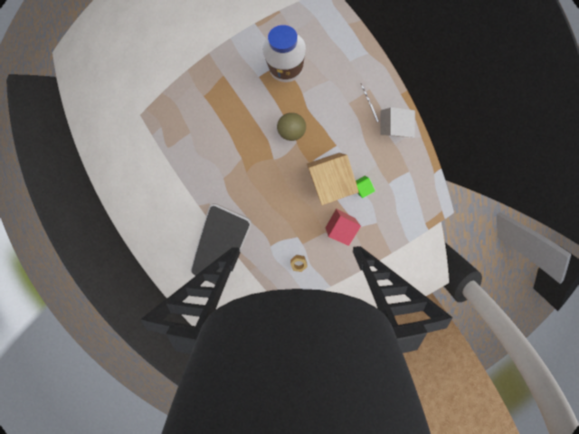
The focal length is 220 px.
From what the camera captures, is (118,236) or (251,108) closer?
(251,108)

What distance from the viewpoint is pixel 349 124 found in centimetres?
29.6

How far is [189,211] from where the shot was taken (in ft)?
1.141

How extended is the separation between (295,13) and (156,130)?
289 millimetres

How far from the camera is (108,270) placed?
37.8 centimetres

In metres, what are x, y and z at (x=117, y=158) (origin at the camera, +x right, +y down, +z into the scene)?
(-0.320, -0.108, 0.315)

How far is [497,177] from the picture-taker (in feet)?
1.504

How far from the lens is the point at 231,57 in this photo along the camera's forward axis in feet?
0.861

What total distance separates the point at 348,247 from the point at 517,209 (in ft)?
1.890

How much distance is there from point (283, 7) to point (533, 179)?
0.669 m

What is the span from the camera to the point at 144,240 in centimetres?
37.0

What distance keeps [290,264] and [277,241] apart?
4.4 centimetres

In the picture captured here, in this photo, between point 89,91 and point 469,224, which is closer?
point 89,91

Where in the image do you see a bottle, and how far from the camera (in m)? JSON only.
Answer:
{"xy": [284, 53], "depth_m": 0.188}

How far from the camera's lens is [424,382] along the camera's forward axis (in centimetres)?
35.0

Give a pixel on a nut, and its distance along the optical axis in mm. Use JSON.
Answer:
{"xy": [298, 267], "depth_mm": 372}

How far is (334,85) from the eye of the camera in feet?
0.908

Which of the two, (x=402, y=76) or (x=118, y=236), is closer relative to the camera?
(x=118, y=236)

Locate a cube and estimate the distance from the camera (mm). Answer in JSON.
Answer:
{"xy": [333, 177], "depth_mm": 273}

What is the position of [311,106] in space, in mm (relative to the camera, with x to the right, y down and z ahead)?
(32, -158, 289)

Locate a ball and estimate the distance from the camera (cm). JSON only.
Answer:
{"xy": [291, 127], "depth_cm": 26.4}
